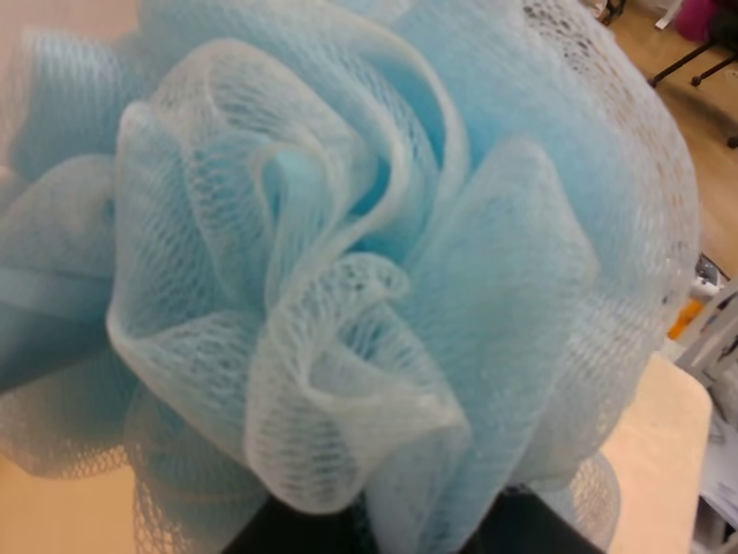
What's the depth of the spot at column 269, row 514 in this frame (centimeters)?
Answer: The depth is 8.2 cm.
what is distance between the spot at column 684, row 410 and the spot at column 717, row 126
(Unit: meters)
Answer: The distance is about 2.903 m.
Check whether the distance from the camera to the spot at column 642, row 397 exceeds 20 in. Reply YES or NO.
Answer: YES
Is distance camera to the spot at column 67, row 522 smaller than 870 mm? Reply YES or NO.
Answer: YES
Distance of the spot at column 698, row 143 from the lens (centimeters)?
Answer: That's 295.6 cm.
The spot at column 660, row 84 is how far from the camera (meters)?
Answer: It's about 3.260 m away.
